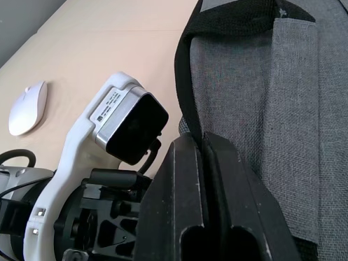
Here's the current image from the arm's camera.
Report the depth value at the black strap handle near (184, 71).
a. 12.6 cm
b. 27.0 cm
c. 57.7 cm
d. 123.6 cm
a
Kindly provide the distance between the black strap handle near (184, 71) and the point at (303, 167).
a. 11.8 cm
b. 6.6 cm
b
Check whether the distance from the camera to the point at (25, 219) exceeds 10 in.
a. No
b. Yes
a
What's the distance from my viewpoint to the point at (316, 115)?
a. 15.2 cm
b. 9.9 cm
b
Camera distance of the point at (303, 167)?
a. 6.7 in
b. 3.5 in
b
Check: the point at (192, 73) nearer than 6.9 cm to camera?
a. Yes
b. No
b
